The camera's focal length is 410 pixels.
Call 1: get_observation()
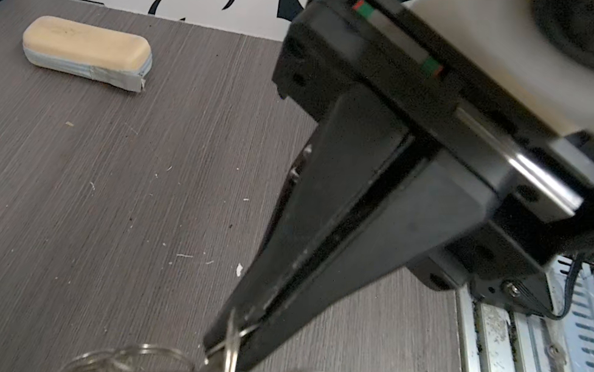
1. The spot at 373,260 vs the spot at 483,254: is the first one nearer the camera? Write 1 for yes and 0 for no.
1
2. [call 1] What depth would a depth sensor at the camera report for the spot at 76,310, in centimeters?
That's 34.8cm.
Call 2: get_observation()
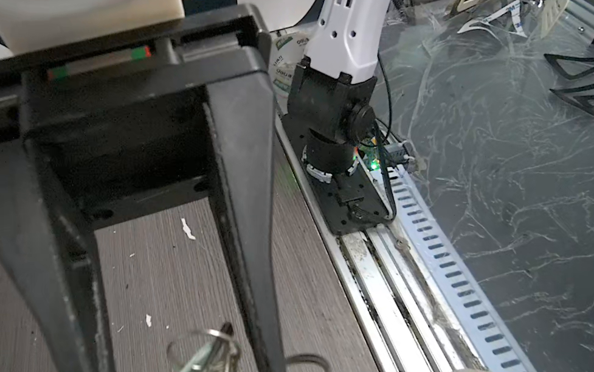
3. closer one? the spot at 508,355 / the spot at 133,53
The spot at 133,53, by the look of it.
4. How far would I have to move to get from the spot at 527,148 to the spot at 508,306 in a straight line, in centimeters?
Around 21.9cm, point to point.
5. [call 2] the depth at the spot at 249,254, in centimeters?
The spot at 249,254 sits about 10.6cm away.
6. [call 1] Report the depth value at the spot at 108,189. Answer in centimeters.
Approximately 42.8cm.
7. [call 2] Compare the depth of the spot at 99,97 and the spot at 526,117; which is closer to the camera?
That's the spot at 99,97.
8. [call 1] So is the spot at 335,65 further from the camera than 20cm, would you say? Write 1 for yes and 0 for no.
0
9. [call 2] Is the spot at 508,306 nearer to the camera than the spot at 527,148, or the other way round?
The spot at 508,306, I think.
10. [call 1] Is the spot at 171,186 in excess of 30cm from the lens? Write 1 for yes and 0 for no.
1
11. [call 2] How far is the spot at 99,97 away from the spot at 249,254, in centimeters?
Somewhere around 5.8cm.
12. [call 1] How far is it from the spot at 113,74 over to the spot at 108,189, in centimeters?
Best guess: 16.1cm.
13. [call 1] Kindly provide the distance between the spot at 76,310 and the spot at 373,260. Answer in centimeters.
Just about 33.7cm.
